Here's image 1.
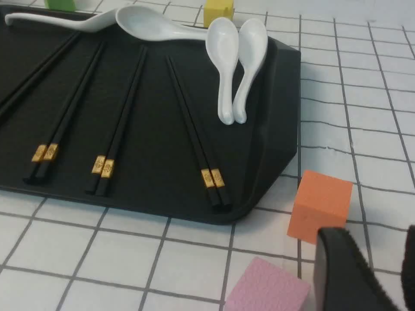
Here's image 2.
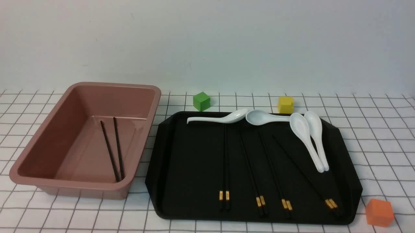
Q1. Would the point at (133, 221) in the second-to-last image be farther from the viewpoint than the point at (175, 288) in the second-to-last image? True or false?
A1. true

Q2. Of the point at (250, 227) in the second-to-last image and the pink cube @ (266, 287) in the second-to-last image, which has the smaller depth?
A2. Measured from the camera, the closer of the point at (250, 227) in the second-to-last image and the pink cube @ (266, 287) in the second-to-last image is the pink cube @ (266, 287) in the second-to-last image.

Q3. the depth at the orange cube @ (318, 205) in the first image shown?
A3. The z-distance from the camera to the orange cube @ (318, 205) in the first image shown is 260 mm.

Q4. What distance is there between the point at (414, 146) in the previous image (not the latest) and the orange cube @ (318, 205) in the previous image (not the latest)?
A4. The point at (414, 146) in the previous image (not the latest) and the orange cube @ (318, 205) in the previous image (not the latest) sit about 169 mm from each other.

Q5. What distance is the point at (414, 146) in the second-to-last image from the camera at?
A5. The camera sees the point at (414, 146) in the second-to-last image at a depth of 368 mm.

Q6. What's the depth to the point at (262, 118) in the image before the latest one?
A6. Seen from the camera, the point at (262, 118) in the image before the latest one lies at a depth of 363 mm.

